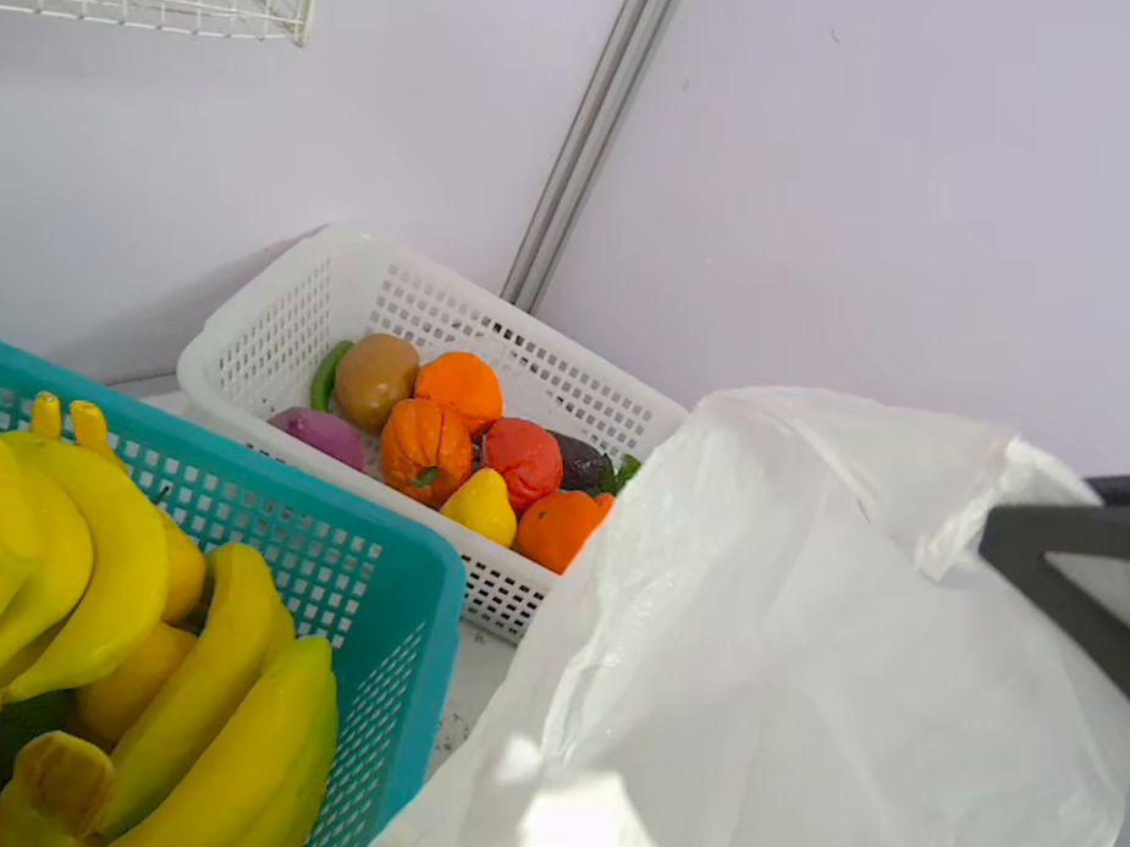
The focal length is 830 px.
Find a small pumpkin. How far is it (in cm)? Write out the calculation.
Position in the image: (429, 444)
Edge pixels: (385, 426), (467, 477)
Apparent size = sqrt((467 - 385)**2 + (477 - 426)**2) = 97 px
Physical size ~ 6.7 cm
Distance from the camera = focal length * physical size / apparent size = 830 * 6.7 / 97 = 57.3 cm
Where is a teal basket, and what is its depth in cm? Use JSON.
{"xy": [371, 581], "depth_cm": 49.2}
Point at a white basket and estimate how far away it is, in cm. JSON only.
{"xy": [347, 286], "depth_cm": 66.9}
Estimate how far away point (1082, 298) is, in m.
0.598
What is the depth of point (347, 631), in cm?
50.6
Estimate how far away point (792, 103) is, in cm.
68.1
